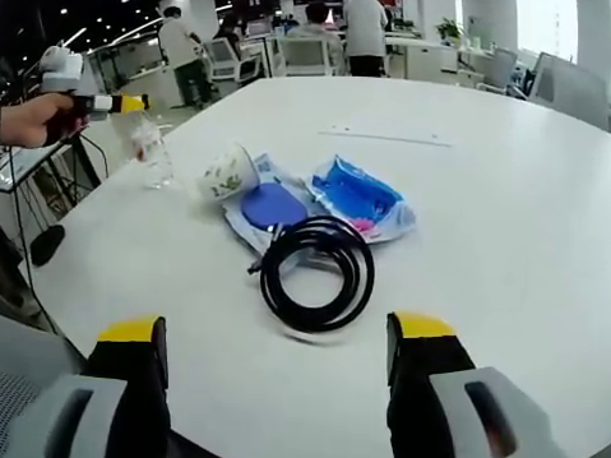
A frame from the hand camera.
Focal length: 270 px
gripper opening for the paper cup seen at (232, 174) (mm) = 56
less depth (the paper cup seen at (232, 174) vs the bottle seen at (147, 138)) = paper cup
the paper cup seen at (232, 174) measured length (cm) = 8.1
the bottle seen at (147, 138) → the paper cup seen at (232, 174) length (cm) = 19.1
